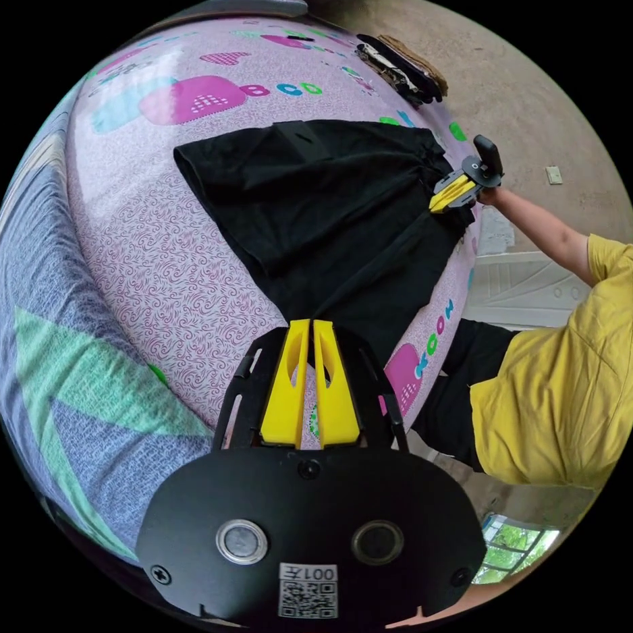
I'd like the distance from the camera to the surface at column 393, row 356. Measure in cm.
29.6
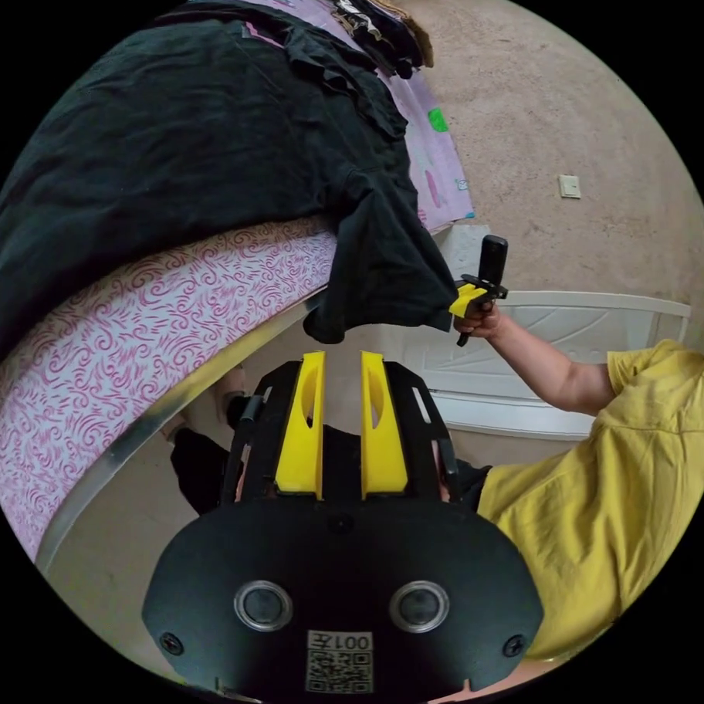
I'd like the distance from the camera to the surface at column 302, row 251. Measure in cm.
18.3
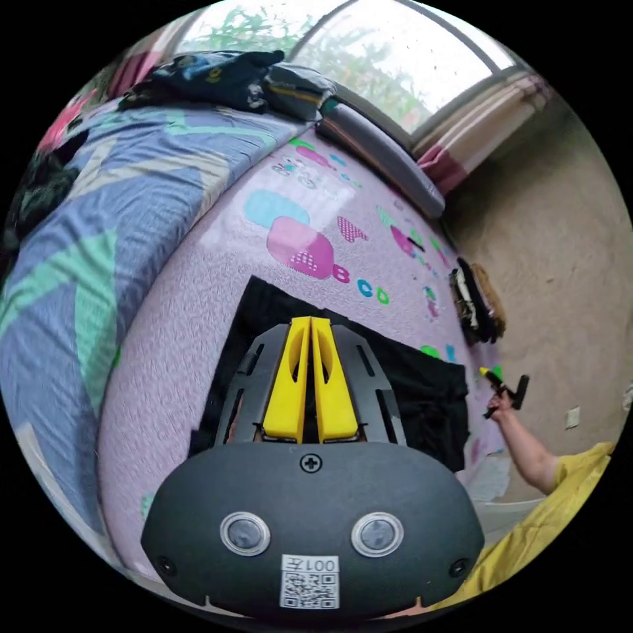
I'd like the distance from the camera to the surface at column 438, row 247. Measure in cm.
101.4
